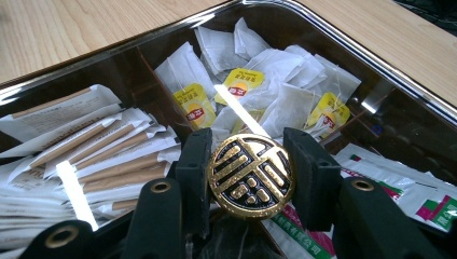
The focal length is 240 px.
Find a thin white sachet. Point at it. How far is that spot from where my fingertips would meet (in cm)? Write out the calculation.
Where the fingertips would meet: at (246, 143), depth ≈ 11.2 cm
Thin white sachet: at (251, 44), depth ≈ 18.9 cm
Forward = object depth - fingertip depth = 18.9 - 11.2 = 7.7 cm
Right of the fingertips ≈ 1.0 cm
Down from the fingertips ≈ -7.5 cm
Distance = √(forward² + right² + down²) = √(7.7² + 1.0² + (-7.5)²) = 10.8 cm
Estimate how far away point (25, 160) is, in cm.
13.9
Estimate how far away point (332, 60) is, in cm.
17.8
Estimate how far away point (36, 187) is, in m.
0.125
